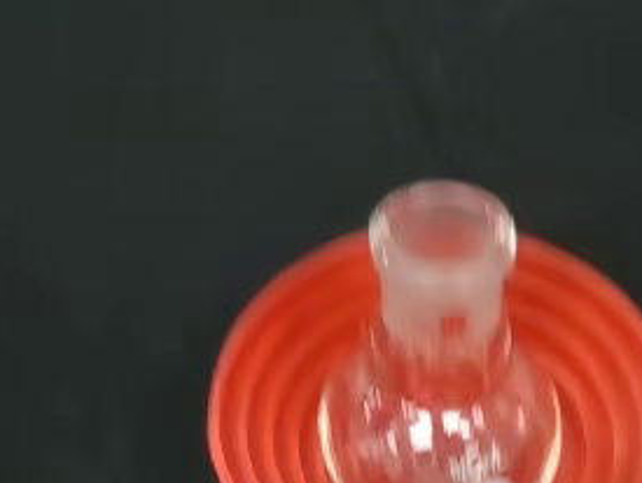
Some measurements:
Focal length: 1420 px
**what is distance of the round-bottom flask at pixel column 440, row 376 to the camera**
0.280 meters

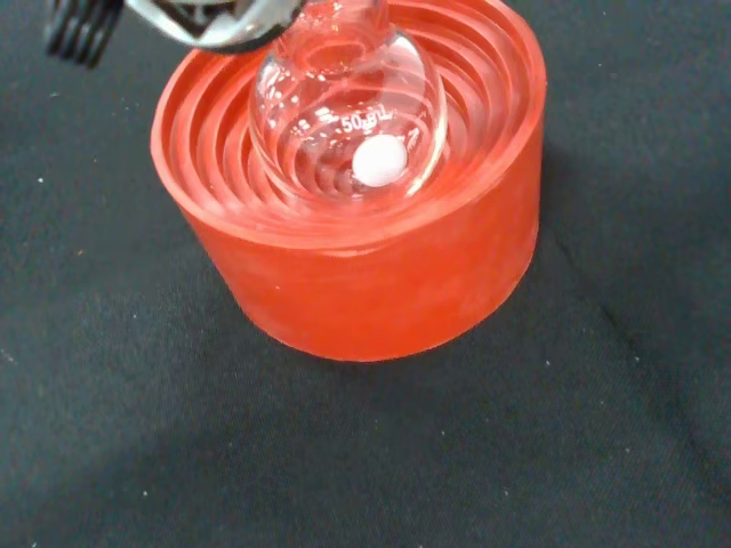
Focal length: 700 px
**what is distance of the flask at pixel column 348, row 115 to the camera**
0.158 meters

